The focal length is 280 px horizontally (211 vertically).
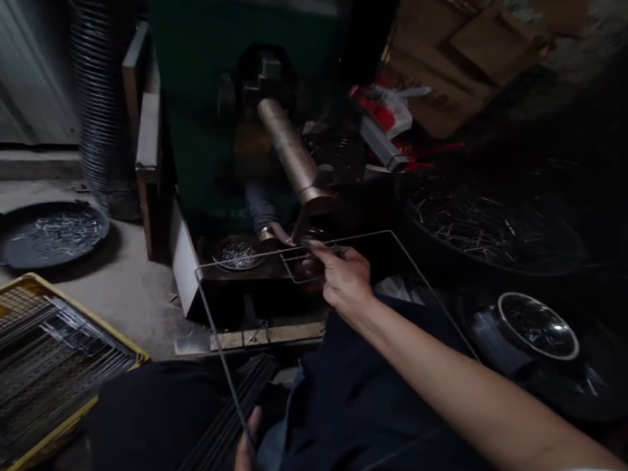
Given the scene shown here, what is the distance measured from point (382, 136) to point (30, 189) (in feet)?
4.86

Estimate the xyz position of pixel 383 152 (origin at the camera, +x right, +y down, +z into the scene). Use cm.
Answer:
(11.2, -18.3, 48.8)

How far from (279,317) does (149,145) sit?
887mm

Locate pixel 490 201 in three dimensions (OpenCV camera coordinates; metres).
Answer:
(0.441, -0.115, 0.787)

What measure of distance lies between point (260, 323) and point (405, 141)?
886mm

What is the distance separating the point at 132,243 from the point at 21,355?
539 millimetres

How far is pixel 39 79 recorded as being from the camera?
0.81 m

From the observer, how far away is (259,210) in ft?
1.85

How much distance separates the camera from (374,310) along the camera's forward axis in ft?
1.12

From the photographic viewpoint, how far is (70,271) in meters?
1.10

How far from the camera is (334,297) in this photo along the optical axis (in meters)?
0.36

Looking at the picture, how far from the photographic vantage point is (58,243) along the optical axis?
3.207 ft

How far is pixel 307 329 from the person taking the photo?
883 mm

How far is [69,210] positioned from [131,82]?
3.158ft

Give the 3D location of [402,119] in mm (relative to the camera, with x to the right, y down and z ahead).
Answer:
(213, -376, 726)

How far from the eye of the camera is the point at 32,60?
29.82 inches

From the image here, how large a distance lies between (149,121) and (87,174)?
0.73 meters

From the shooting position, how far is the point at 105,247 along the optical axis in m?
1.06
